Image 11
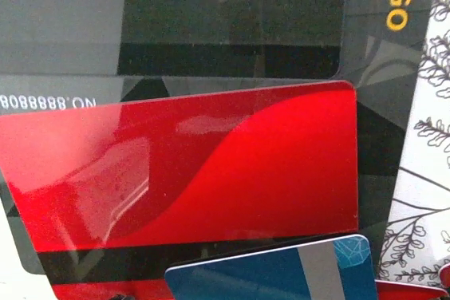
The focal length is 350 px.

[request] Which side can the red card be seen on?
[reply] left
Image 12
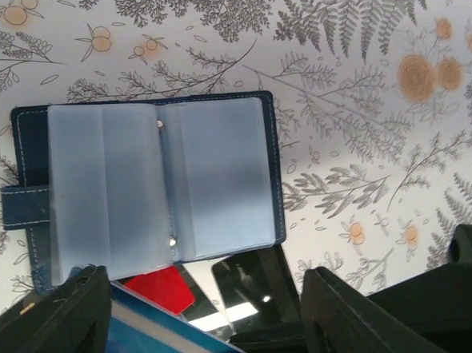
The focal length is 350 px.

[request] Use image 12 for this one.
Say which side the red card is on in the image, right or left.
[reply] left
